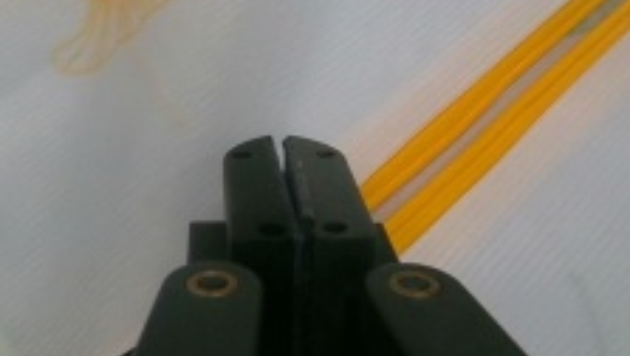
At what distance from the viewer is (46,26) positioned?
11.9 centimetres

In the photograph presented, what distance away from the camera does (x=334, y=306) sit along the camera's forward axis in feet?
0.256

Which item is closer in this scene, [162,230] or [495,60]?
[162,230]

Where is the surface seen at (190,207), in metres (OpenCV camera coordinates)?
(-0.023, 0.006, 0.111)

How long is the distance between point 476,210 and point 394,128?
0.022 metres

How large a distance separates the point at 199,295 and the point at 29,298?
0.051 m

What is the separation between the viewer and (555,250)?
0.384 ft

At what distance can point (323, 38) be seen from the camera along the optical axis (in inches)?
4.98

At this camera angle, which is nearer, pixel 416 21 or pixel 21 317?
pixel 21 317

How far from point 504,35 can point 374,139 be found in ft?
0.119

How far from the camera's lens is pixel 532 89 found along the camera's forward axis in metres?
0.128

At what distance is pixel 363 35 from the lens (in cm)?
12.8

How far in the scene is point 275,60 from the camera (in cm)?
12.3

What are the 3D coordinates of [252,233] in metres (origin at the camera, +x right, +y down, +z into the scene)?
(-0.008, 0.007, 0.078)

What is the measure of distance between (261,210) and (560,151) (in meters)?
0.069

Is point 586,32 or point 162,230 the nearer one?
point 162,230

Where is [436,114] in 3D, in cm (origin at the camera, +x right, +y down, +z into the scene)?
(2.3, -1.2, 12.4)

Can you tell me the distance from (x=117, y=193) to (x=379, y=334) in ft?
0.206

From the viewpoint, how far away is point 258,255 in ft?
0.252

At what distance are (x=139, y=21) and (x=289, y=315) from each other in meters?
0.074

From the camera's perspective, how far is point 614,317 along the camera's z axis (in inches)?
4.50
